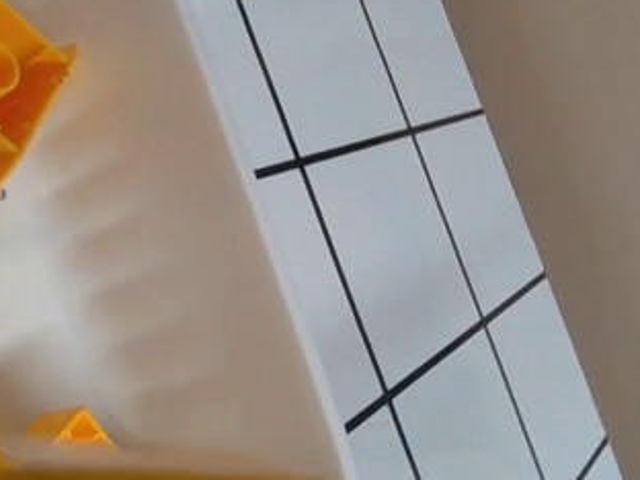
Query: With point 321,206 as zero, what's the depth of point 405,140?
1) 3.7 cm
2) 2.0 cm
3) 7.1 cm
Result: 3) 7.1 cm
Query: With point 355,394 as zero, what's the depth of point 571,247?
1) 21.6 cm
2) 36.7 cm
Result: 1) 21.6 cm
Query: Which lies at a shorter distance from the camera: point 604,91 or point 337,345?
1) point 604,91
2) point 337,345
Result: 2) point 337,345
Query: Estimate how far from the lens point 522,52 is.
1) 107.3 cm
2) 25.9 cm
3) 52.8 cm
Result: 3) 52.8 cm
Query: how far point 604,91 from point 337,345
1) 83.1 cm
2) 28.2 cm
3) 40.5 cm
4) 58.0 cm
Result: 2) 28.2 cm
